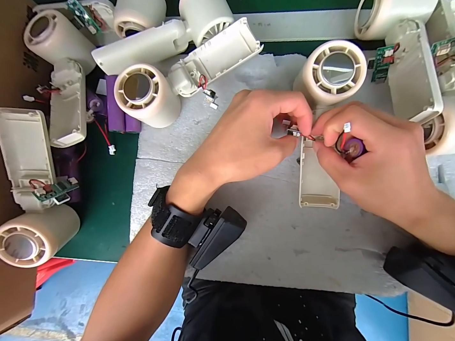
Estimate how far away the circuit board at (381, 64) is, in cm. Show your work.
Opposite edges: (385, 46), (381, 82)
Real span ~ 4.1 cm
Span in the image = sqrt((385 - 381)**2 + (82 - 46)**2) = 36 px
Focal length ~ 200 px
Depth = focal length * real span / span in the image = 200 * 4.1 / 36 = 22.8 cm
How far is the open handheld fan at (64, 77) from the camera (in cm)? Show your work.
Opposite edges: (46, 9), (81, 141)
Real span ~ 16.7 cm
Span in the image = sqrt((81 - 46)**2 + (141 - 9)**2) = 137 px
Depth = focal length * real span / span in the image = 200 * 16.7 / 137 = 24.4 cm
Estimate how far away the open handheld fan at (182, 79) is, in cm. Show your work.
Opposite edges: (120, 108), (263, 46)
Real span ~ 17.9 cm
Span in the image = sqrt((263 - 120)**2 + (108 - 46)**2) = 156 px
Depth = focal length * real span / span in the image = 200 * 17.9 / 156 = 22.9 cm
